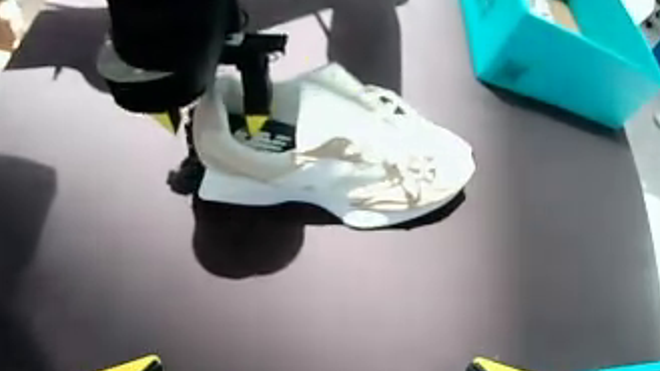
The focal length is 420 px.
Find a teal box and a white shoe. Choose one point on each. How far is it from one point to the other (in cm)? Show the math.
Teal box: pixel (598, 75), depth ≈ 49.3 cm
White shoe: pixel (344, 149), depth ≈ 34.4 cm
Offset across the image ≈ 41.4 cm
Depth offset = 49.3 - 34.4 = 14.9 cm
Total distance = √(offset across the image² + depth offset²) = √(41.4² + 14.9²) = 44.0 cm
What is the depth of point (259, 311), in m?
0.374
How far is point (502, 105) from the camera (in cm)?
54.7
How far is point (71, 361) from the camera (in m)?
0.317
